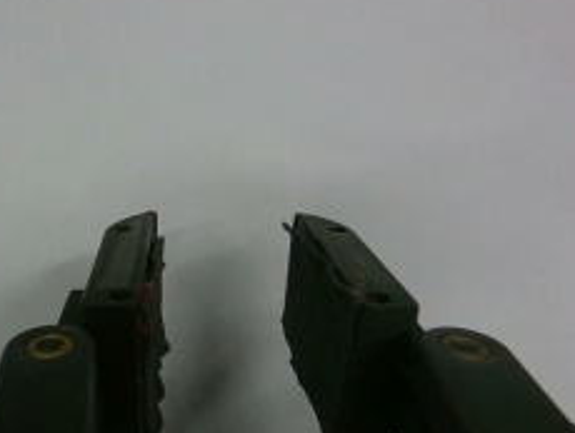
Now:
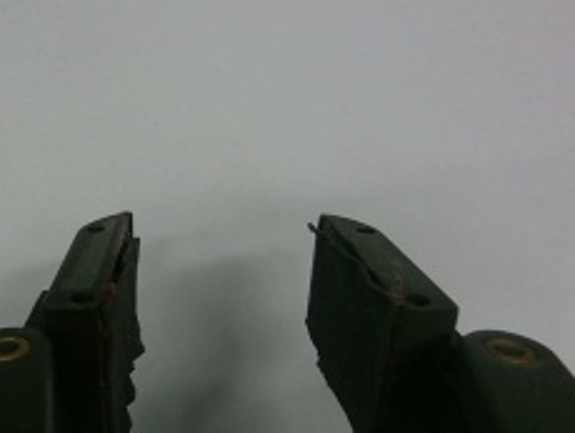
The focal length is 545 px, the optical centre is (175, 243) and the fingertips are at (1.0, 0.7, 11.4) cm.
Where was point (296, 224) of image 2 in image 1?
[277, 218]
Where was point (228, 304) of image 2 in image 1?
[219, 300]
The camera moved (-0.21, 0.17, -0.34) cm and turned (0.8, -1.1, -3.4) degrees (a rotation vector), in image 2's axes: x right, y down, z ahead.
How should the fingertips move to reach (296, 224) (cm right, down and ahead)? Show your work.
Same point in image 1: (277, 218)
Lens distortion: small
Without the rotation = (277, 218) rotated by (-0.8, 1.1, 3.4) degrees = (289, 232)
Parallax in y = 232 − 224 = 8 px, too small to triangulate
Estimated depth ≈ 14.5 cm
Right of the camera = (x − centre x) × depth / focal length = (296 − 175) × 14.5 / 545 = 3.2 cm
Down from the camera = (y − centre y) × depth / focal length = (224 − 243) × 14.5 / 545 = -0.5 cm
Offset = (right, down, depth) − fingertips = (3.2, -0.5, 14.5) − (1.0, 0.7, 11.4) = (2.2, -1.2, 3.1) cm
Between the fingers? no
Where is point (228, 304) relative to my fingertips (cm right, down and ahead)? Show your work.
Same point in image 1: (219, 300)
Lens distortion: small
Without the rotation = (219, 300) rotated by (-0.8, 1.1, 3.4) degrees = (226, 311)
Parallax in y = 311 − 304 = 7 px, too small to triangulate
Estimated depth ≈ 13.5 cm
Right of the camera = (x − centre x) × depth / focal length = (228 − 175) × 13.5 / 545 = 1.3 cm
Down from the camera = (y − centre y) × depth / focal length = (304 − 243) × 13.5 / 545 = 1.5 cm
Offset = (right, down, depth) − fingertips = (1.3, 1.5, 13.5) − (1.0, 0.7, 11.4) = (0.3, 0.8, 2.1) cm
Between the fingers? no
